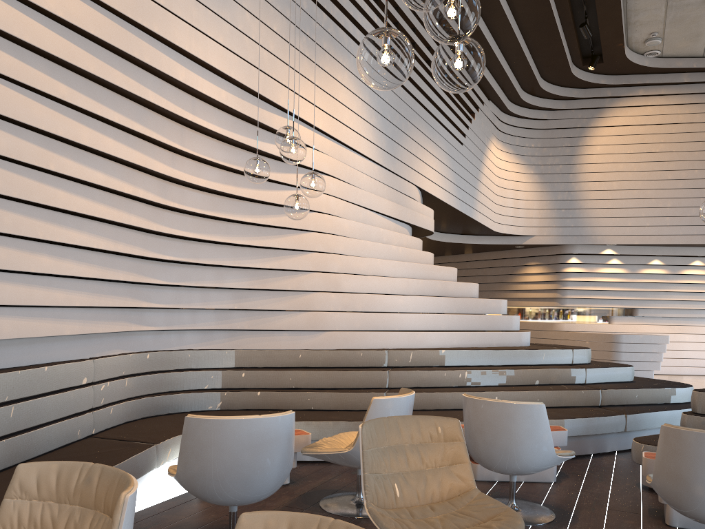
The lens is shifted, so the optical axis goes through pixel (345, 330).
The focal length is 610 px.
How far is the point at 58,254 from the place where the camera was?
137 inches

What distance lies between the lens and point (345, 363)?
223 inches

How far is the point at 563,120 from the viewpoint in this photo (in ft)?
40.2

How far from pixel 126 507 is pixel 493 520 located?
1.62 meters

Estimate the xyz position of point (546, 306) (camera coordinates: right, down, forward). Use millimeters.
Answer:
(4593, -532, 13834)

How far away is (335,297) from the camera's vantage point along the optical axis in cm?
566

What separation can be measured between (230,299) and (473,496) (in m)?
3.06

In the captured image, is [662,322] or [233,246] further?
[662,322]

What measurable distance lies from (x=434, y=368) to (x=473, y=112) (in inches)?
247

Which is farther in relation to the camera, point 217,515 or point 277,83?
point 277,83

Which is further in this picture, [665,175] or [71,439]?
[665,175]

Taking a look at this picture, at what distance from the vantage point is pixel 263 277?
5.32 meters

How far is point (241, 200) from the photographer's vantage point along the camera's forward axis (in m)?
4.95

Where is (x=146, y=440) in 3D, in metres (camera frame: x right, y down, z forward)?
(-1.34, 0.74, 4.08)

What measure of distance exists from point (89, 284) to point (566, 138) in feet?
36.1

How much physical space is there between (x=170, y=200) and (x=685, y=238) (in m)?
11.0

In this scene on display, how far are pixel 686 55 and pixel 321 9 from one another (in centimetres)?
907

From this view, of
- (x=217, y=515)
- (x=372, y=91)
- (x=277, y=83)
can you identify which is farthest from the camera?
(x=372, y=91)

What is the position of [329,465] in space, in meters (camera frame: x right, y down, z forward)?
(-0.13, 1.11, 5.00)

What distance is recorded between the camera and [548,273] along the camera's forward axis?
13.1 m

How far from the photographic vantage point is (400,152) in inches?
283

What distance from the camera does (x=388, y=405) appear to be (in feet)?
12.1

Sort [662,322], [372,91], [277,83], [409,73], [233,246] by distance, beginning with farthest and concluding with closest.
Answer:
[662,322], [372,91], [233,246], [277,83], [409,73]
